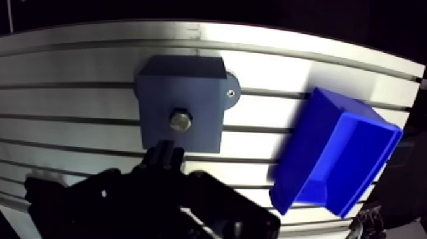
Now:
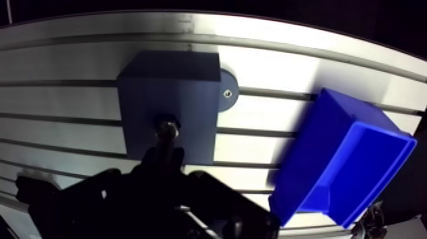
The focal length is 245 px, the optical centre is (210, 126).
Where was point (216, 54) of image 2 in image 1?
[221, 58]
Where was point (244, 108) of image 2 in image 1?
[246, 107]
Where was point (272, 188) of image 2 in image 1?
[272, 183]
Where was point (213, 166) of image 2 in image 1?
[216, 162]
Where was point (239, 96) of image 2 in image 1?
[241, 95]
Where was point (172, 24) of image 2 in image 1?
[181, 31]
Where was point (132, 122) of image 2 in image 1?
[149, 117]
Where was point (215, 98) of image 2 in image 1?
[221, 95]
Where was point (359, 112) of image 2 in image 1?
[348, 106]
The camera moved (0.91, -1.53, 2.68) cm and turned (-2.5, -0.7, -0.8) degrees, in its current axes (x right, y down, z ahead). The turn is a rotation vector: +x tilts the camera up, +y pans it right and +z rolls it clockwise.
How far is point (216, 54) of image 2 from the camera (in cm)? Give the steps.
Match in image 1: (221, 58)
Lens distortion: small
Corrected for the turn = (221, 58) rotated by (2.5, 0.7, 0.8) degrees = (225, 46)
Disparity in x = 225 - 216 = 9 px, too small to triangulate
Depth by eye ~ 21.6 cm
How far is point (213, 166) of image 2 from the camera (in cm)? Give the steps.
Match in image 1: (216, 162)
Lens distortion: small
Corrected for the turn = (216, 162) rotated by (2.5, 0.7, 0.8) degrees = (219, 151)
Disparity in y = 151 - 166 = -15 px
Pixels from centre = 151 - 126 = 25 px
Depth = (focal length * move down - pixels from centre * move ahead) / disparity = (245 * (-1.53) - 25 * 2.68) / (-15) = (-374.85 - 67) / (-15) = -441.85 / (-15) = 29.5 cm
